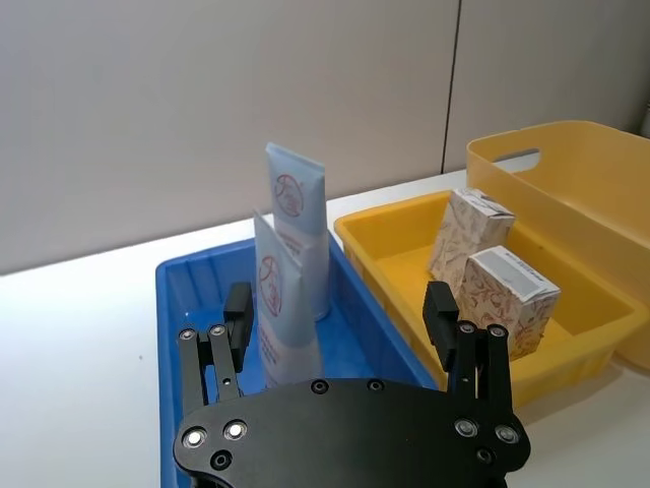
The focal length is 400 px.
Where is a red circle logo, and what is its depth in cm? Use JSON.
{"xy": [287, 188], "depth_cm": 31.8}
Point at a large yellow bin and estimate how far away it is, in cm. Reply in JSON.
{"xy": [583, 197], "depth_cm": 51.6}
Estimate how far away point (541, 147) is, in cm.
50.9
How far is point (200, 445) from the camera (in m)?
0.10
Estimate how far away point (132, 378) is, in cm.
37.0
